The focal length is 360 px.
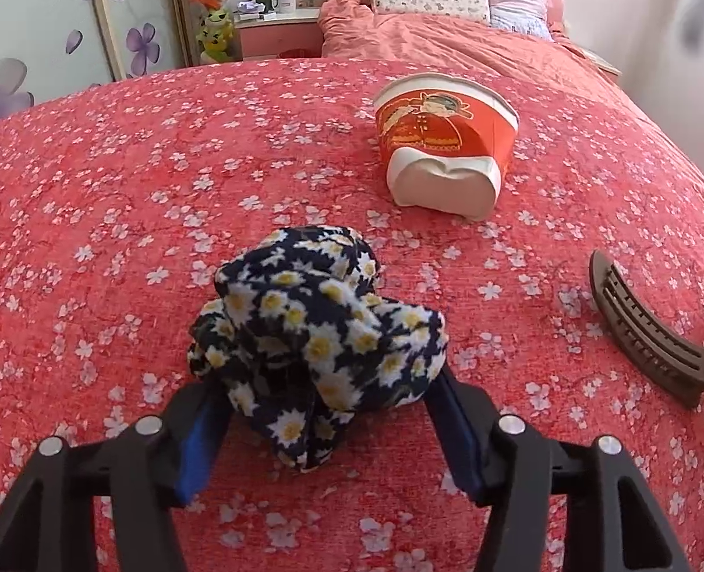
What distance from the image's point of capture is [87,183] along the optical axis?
183mm

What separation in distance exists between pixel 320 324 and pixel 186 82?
31.7cm

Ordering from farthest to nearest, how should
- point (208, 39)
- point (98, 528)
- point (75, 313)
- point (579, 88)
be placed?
point (208, 39) > point (579, 88) > point (75, 313) > point (98, 528)

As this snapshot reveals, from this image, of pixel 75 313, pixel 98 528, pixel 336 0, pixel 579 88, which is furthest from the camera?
pixel 336 0

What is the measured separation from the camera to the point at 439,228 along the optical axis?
0.561 feet

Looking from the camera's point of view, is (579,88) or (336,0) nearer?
(579,88)

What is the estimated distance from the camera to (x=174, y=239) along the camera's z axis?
15.7cm

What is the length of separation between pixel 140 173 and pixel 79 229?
0.176ft

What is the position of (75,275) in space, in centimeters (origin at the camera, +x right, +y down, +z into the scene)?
(-13.8, -0.4, 14.1)

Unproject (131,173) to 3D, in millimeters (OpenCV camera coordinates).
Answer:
(-139, -71, 188)

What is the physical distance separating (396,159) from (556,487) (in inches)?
5.78

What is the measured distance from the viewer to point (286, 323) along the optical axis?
0.279ft

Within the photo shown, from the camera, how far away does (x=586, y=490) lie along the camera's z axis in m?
0.06

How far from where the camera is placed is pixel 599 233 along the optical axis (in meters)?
0.18

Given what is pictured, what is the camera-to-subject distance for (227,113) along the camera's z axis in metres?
0.23

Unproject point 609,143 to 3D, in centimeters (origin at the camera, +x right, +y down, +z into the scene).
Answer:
(24.8, -13.1, 25.6)

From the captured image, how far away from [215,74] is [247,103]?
3.57 inches

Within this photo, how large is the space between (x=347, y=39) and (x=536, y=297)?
1301mm

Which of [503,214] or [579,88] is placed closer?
[503,214]

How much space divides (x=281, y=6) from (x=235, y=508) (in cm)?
206.3

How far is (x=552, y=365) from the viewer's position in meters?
0.13

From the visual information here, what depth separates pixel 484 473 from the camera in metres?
0.07

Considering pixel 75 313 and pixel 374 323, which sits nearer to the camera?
pixel 374 323
